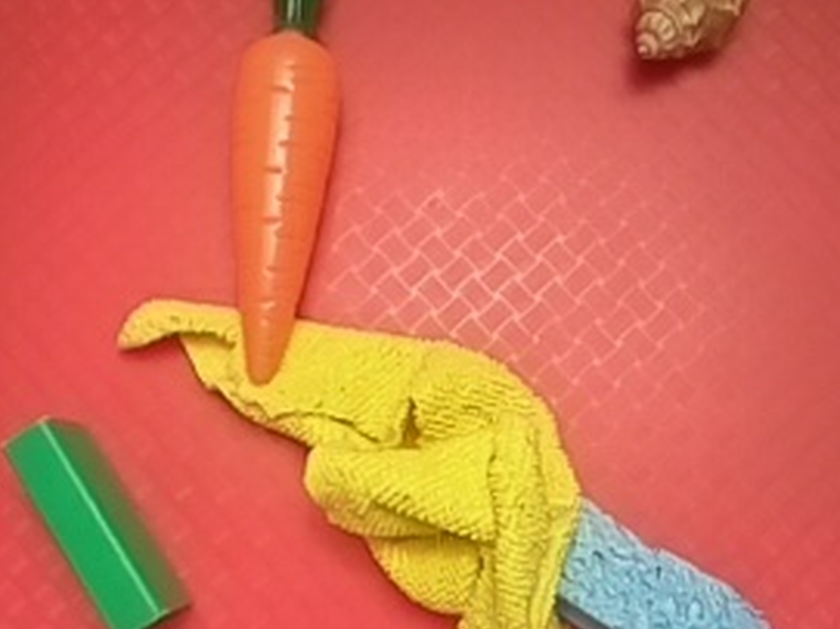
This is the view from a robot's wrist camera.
> Numbering the items starting from the image's left edge, which gets number 1, the carrot or the blue sponge?
The carrot
> Numbering the items starting from the image's left edge, which gets number 1, the green block located at [97, 522] or the carrot?
The green block
> If the arm was aimed at the green block located at [97, 522] but stopped at the blue sponge, on which side of its target did it miss, right or left?
Right
